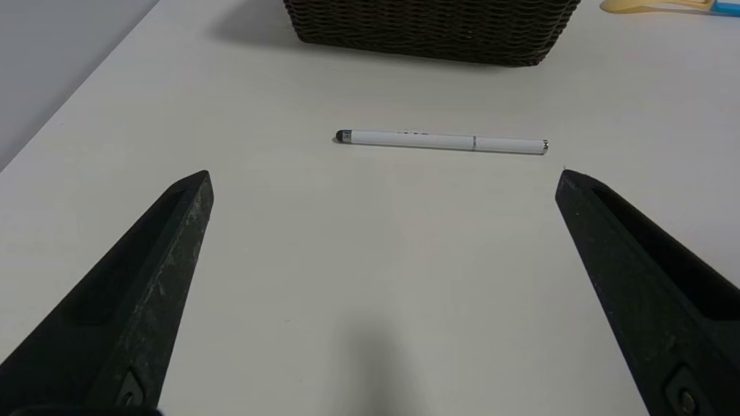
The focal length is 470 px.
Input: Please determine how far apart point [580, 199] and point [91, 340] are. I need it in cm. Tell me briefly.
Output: In the real scene, point [580, 199] and point [91, 340] are separated by 10 centimetres, point to point.
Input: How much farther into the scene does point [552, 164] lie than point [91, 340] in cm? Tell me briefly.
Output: Point [552, 164] is more remote from the camera than point [91, 340] by 27 centimetres.
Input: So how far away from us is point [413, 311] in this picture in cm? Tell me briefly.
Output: The distance from the camera to point [413, 311] is 25 centimetres.
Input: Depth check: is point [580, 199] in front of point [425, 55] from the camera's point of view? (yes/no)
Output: yes
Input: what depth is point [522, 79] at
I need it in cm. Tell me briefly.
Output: From the viewpoint of this photo, point [522, 79] is 41 centimetres away.
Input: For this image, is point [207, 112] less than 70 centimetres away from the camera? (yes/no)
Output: yes
